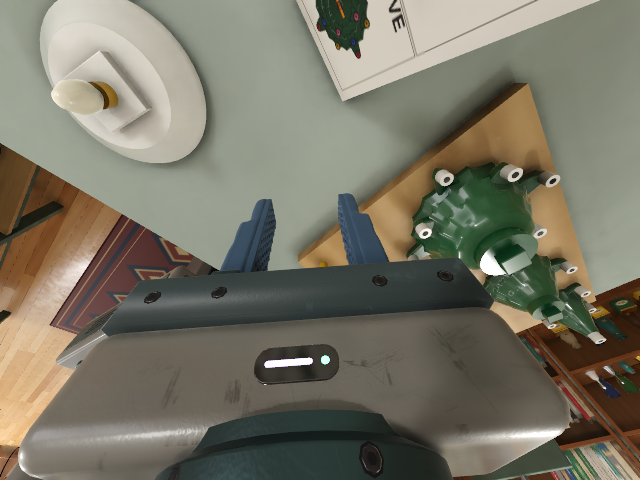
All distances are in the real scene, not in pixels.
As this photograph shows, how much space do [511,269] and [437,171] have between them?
12.7 cm

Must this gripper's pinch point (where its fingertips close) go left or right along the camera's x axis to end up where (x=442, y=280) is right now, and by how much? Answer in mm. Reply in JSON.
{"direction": "right", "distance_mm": 48}

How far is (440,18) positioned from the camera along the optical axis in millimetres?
126

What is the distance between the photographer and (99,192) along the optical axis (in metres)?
0.28

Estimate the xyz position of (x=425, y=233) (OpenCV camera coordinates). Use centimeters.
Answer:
(12.7, -0.8, 27.7)

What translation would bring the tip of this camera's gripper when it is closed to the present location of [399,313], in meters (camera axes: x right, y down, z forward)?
(0.032, 0.042, -0.099)

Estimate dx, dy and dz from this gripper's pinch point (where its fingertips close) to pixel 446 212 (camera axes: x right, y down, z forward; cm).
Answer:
(15.6, -1.0, 10.4)

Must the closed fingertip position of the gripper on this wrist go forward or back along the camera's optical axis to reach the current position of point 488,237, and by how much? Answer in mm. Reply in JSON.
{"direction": "forward", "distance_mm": 78}

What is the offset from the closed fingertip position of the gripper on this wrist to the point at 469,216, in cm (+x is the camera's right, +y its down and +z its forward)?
(17.2, -0.4, 8.7)

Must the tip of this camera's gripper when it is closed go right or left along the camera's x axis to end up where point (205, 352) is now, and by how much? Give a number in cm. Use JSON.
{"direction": "left", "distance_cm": 1.8}

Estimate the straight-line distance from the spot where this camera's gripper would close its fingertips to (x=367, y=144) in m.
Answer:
0.15

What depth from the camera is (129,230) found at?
1.31 m

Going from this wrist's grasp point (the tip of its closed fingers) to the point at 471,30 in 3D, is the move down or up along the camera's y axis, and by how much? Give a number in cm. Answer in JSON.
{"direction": "up", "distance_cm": 8.7}

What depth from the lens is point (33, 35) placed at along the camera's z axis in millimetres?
198

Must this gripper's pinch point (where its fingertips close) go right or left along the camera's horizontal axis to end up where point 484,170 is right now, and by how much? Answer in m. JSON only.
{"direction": "right", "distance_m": 0.196}

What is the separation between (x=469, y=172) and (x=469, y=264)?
10.6 cm

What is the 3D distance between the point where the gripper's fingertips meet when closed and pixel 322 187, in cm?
13.8

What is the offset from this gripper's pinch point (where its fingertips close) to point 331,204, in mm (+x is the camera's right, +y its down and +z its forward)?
(25, -25, 144)

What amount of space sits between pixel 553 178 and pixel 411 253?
0.17 metres

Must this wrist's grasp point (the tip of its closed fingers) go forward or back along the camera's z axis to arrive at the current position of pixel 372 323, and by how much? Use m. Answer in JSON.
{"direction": "back", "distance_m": 0.103}
